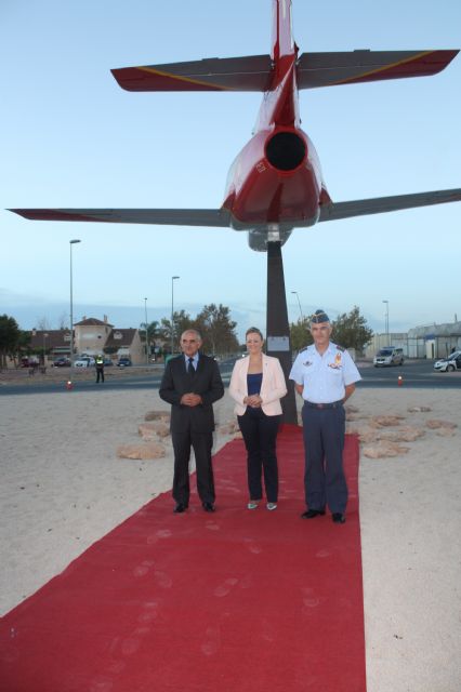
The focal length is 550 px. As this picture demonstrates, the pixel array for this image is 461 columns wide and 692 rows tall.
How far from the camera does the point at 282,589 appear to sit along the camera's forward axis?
3.26 m

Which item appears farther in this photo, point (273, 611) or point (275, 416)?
point (275, 416)

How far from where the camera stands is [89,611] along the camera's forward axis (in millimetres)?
3041

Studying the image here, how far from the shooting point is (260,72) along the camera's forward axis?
6832 mm

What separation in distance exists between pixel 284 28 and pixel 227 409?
29.3ft

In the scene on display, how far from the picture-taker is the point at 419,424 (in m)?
10.7

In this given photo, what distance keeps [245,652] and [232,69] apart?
635 centimetres

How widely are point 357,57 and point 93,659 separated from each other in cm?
645

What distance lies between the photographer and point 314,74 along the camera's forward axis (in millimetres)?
6762

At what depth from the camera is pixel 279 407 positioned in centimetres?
490

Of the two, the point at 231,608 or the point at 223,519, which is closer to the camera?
the point at 231,608

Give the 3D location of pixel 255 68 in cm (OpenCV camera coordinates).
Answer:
(31, -342, 677)

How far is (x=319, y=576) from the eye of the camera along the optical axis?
3436 mm

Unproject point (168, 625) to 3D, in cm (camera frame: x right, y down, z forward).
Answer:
(-32, 145, 285)

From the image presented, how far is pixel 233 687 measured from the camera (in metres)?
2.34

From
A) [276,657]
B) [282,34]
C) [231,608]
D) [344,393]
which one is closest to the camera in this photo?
[276,657]

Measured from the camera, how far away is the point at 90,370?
49.4m

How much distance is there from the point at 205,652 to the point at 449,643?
122 centimetres

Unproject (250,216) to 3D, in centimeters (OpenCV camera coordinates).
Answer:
(30, -191, 810)

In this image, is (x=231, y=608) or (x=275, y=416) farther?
(x=275, y=416)

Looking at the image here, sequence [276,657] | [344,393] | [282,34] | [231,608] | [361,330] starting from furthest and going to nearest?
1. [361,330]
2. [282,34]
3. [344,393]
4. [231,608]
5. [276,657]

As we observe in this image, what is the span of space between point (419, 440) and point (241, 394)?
16.5 ft

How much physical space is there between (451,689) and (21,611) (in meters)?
2.23
